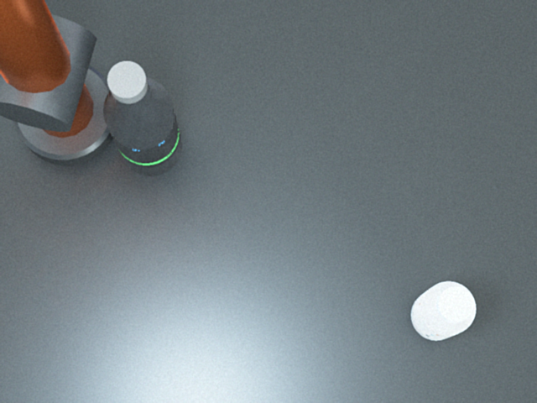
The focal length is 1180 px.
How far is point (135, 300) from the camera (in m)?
1.127
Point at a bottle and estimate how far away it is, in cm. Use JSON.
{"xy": [443, 311], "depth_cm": 101.4}
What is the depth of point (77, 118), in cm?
108.1
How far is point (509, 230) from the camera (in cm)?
114.4
